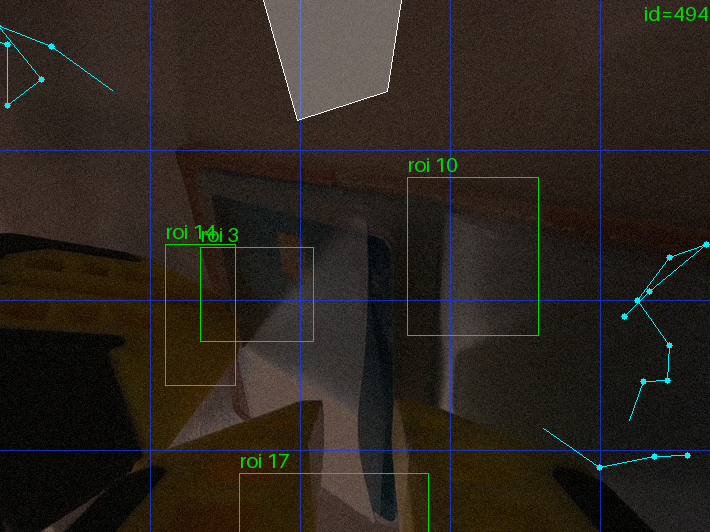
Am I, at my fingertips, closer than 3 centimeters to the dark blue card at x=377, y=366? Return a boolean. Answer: true
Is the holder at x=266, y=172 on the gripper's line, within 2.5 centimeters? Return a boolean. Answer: false
